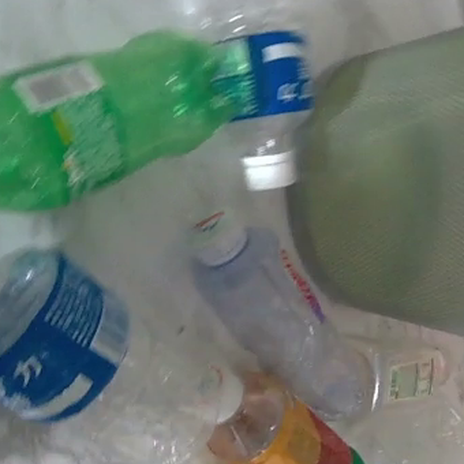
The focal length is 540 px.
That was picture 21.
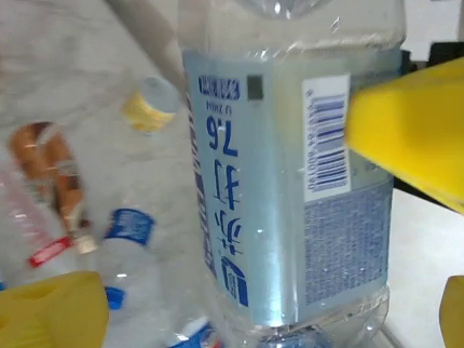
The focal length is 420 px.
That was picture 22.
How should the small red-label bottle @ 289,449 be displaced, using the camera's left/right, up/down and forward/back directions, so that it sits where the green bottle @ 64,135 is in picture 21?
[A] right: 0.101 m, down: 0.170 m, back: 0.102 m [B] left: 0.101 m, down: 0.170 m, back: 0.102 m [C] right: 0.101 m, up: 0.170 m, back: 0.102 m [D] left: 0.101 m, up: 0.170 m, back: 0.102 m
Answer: D
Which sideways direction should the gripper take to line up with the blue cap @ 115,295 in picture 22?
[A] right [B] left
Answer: B
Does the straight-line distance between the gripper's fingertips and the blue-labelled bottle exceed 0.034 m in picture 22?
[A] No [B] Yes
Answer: B
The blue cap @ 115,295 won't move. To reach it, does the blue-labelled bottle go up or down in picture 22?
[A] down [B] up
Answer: A
